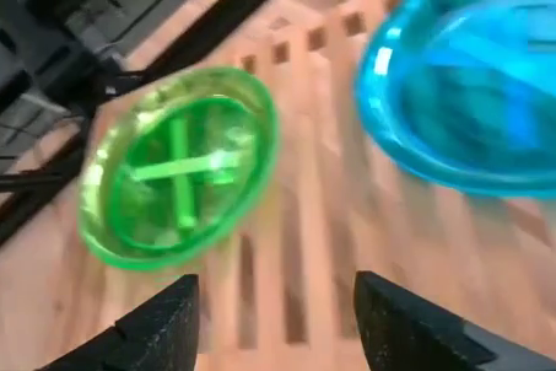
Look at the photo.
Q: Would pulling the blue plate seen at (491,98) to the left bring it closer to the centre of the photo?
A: Yes.
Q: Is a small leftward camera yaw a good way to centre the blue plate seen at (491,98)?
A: No.
